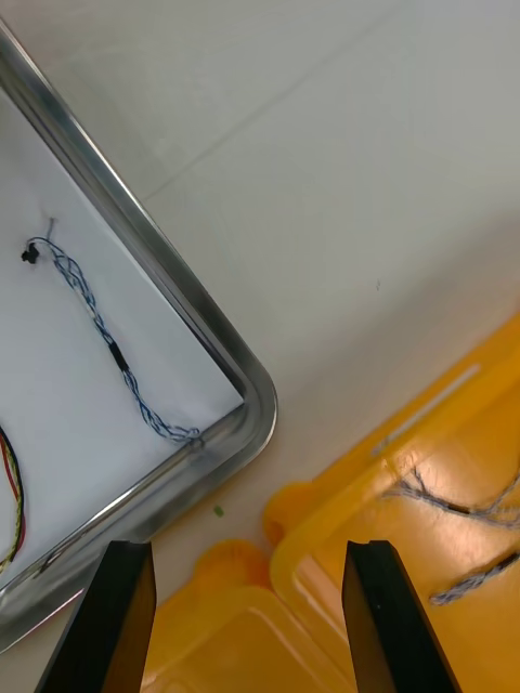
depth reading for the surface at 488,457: 12.5 in
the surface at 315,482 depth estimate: 11.7 in
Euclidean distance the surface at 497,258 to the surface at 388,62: 6.1 in
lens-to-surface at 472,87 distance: 11.6 in
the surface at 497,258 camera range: 12.1 in
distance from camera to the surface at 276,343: 11.4 in
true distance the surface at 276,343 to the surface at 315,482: 4.0 in
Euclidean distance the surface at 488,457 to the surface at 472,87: 10.5 in
